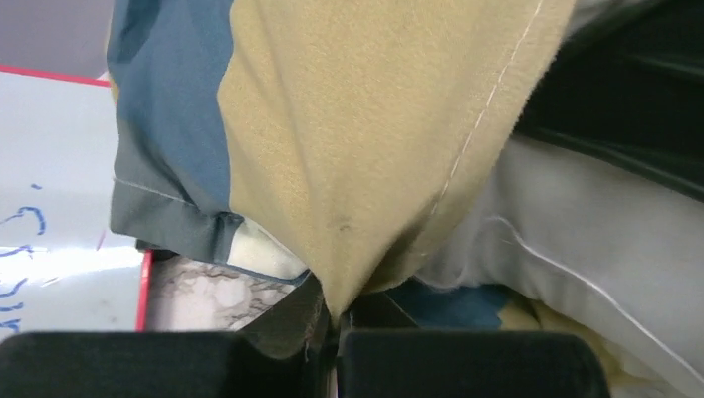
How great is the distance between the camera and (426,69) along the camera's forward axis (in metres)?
0.087

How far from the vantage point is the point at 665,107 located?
0.296ft

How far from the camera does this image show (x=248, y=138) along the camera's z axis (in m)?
0.117

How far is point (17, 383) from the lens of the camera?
32mm

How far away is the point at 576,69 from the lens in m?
0.100

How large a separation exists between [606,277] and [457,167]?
8.2 centimetres

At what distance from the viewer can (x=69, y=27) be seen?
52.2cm

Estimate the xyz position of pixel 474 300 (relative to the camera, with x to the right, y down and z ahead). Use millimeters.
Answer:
(54, 45, 188)

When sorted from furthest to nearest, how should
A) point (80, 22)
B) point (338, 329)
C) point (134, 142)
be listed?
point (80, 22) > point (134, 142) > point (338, 329)

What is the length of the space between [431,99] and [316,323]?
0.166 feet

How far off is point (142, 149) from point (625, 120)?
17.7cm

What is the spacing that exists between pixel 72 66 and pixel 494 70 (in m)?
0.643

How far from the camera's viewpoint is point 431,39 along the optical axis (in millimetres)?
86

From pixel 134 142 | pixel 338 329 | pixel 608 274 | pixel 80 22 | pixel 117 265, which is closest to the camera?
pixel 338 329

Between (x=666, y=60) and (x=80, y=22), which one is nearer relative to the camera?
(x=666, y=60)

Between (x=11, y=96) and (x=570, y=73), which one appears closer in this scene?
(x=570, y=73)

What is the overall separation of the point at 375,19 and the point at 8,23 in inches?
23.38

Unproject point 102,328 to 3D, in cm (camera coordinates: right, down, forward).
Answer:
(-19.2, 10.0, 33.3)

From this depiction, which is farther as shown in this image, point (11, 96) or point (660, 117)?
point (11, 96)

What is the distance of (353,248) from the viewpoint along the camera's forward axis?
0.320 feet

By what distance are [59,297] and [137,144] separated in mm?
219

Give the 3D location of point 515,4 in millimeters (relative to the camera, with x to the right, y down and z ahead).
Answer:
(30, -35, 77)

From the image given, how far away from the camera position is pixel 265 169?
0.371 ft
